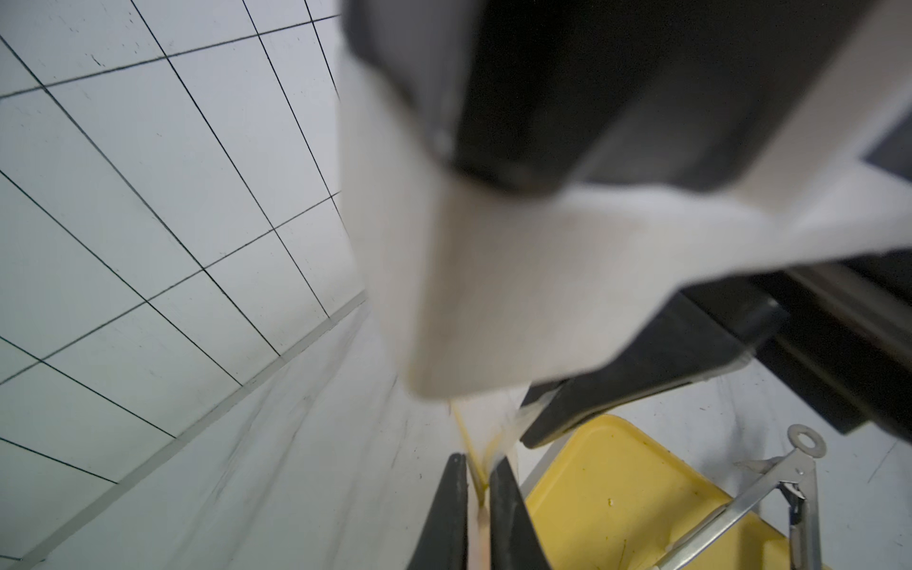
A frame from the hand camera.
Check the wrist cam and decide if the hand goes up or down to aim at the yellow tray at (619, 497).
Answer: Down in the wrist-cam view.
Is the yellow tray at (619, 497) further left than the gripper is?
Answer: No
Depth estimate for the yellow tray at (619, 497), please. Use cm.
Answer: 27 centimeters.
